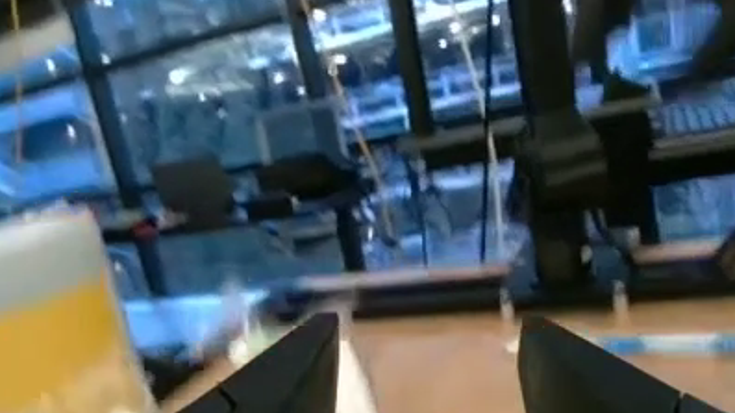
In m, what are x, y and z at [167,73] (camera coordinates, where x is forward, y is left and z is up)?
(3.835, 1.264, 0.838)

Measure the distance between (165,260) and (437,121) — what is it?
308.3cm

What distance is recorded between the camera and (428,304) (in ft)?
2.136

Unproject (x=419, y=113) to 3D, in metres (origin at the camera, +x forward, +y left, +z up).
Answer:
(1.190, -0.102, 0.180)

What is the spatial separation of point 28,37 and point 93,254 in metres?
4.345

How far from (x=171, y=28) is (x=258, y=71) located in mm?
622

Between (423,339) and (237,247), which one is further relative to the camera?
(237,247)

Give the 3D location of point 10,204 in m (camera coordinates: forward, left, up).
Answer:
(4.319, 2.577, 0.010)

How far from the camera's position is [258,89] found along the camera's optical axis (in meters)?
3.712

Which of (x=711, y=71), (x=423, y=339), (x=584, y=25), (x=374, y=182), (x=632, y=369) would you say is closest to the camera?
(x=632, y=369)

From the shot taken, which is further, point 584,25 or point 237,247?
point 237,247

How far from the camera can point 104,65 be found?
12.865ft

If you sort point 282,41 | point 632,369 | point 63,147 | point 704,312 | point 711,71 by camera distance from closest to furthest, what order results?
point 632,369 < point 711,71 < point 704,312 < point 282,41 < point 63,147

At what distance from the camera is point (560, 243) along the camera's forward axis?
1.889 ft

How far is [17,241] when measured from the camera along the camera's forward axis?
251mm

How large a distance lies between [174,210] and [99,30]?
81.51 inches

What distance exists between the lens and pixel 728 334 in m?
0.453

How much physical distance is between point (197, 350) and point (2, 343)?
41.6 cm

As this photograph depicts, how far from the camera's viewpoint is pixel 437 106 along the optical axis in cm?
128.3

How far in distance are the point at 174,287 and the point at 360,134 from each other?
160.7 cm

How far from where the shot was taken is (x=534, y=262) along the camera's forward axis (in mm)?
636

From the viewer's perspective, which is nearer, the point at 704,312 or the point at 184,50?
the point at 704,312

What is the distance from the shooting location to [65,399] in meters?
0.259
